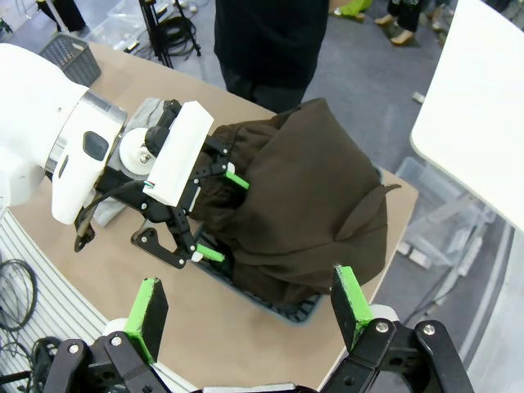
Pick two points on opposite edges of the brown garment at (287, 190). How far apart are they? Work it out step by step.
Real span ≈ 27.4 cm
Edges: (266, 120), (317, 291)
Span in pixels = √((317 - 266)² + (291 - 120)²) = 178 px
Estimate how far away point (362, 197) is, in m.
0.394
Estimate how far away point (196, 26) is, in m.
2.026
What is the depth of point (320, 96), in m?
1.759
